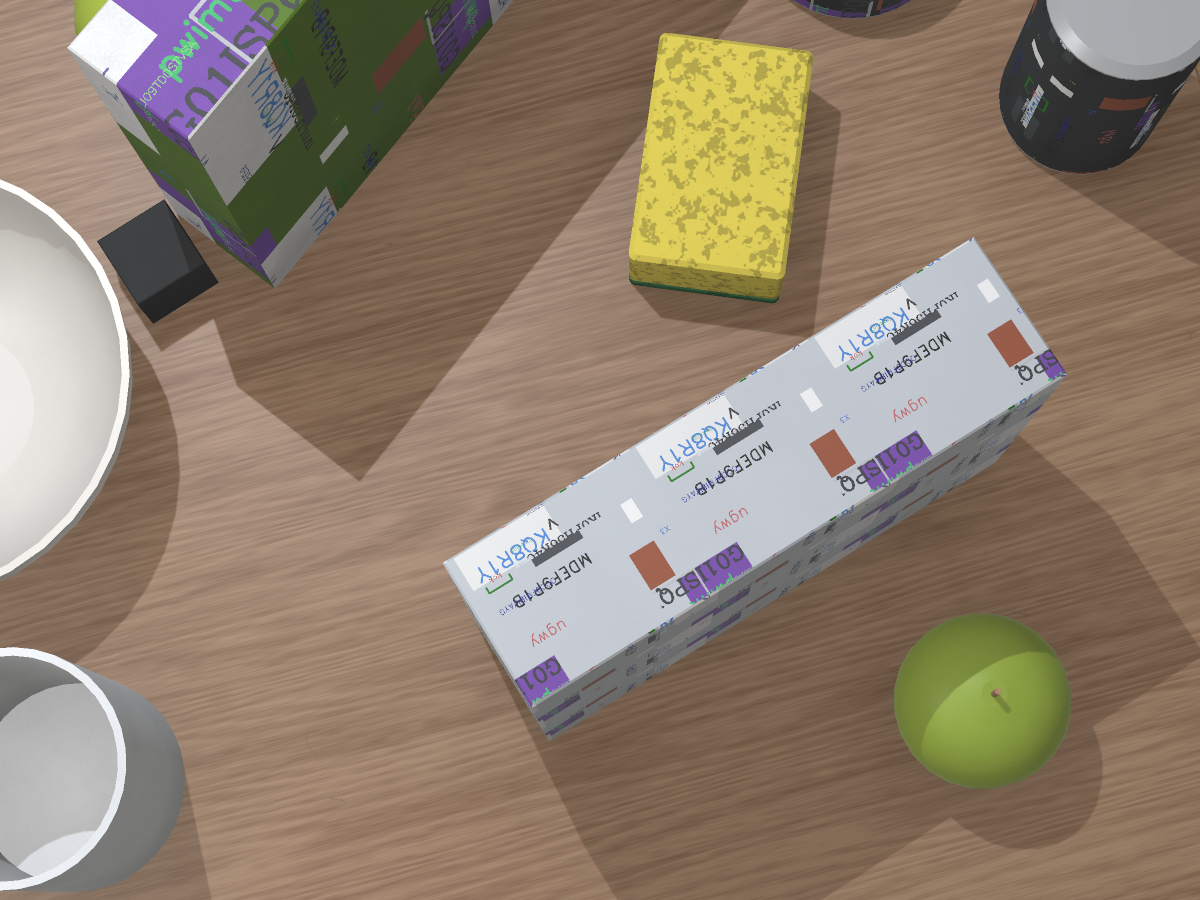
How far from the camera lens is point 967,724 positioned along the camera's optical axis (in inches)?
34.33

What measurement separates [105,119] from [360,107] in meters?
0.137

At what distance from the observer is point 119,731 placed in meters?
0.827

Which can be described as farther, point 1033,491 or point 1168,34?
point 1033,491

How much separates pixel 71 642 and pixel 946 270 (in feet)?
1.270

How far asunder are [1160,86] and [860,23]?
0.526ft

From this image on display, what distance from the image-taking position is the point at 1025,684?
874 millimetres

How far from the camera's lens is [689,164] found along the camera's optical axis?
3.068 feet

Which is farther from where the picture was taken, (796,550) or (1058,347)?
(1058,347)

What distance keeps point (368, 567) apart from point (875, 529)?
205mm

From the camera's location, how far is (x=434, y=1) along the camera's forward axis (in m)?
0.904

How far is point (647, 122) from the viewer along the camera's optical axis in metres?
0.941

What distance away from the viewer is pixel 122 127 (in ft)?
2.833

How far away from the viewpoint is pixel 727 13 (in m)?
0.990

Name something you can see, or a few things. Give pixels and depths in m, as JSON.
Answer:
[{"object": "sponge", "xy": [720, 168], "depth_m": 0.935}]

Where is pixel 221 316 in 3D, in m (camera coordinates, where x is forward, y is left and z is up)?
(0.968, 0.157, 0.055)

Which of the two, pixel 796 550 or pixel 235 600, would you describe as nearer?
pixel 796 550

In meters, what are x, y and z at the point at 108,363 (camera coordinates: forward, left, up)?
(0.935, 0.197, 0.035)
